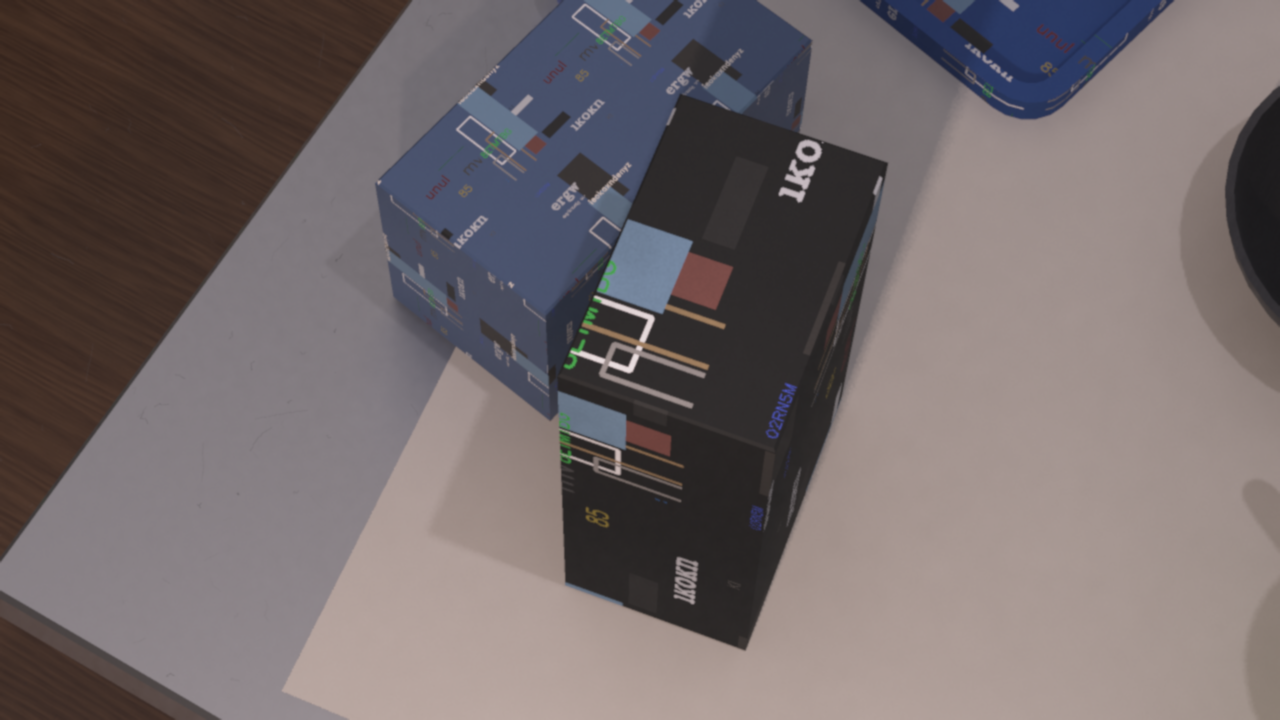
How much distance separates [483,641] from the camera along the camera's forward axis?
81.7cm

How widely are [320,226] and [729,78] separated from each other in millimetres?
157

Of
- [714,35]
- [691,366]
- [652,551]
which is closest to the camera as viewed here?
[691,366]

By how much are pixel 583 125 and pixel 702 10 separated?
56mm

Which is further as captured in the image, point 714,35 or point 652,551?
point 714,35

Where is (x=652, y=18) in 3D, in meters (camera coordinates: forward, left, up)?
(0.823, -0.004, 0.108)

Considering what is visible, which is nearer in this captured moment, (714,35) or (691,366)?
(691,366)

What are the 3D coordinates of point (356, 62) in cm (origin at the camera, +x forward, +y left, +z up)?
(188.2, 20.4, 21.4)

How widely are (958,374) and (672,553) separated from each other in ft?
0.470

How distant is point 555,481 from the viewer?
841 mm

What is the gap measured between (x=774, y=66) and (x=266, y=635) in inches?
9.39

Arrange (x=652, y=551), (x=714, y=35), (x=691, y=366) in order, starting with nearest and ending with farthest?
(x=691, y=366) → (x=652, y=551) → (x=714, y=35)

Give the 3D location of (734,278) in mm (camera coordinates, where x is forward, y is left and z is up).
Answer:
(695, -25, 22)

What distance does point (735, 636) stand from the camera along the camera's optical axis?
80.8 centimetres

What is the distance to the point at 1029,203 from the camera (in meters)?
0.886

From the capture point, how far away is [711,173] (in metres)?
0.708

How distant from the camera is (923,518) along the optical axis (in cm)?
83.7

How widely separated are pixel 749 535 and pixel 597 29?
183 mm

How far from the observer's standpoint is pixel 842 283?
2.293ft

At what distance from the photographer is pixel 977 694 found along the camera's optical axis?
0.812 meters

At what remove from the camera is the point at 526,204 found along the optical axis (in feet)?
2.604

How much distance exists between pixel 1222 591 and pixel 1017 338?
10.7 centimetres

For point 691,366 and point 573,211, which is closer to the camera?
point 691,366
